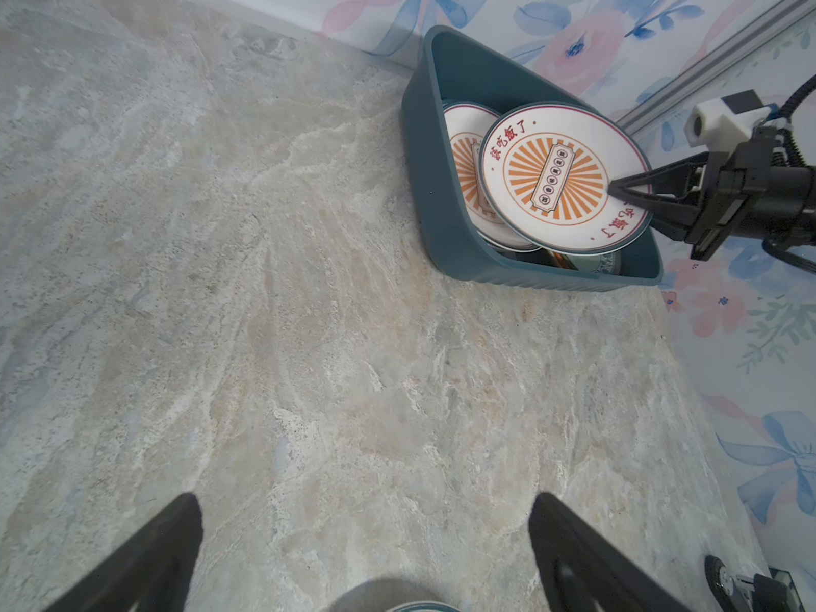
Compared with the plastic bin at [439, 222], the jaws are further to the left in the image.
Horizontally, the gripper falls on this side of the held sunburst plate at [550, 177] in the photo: left
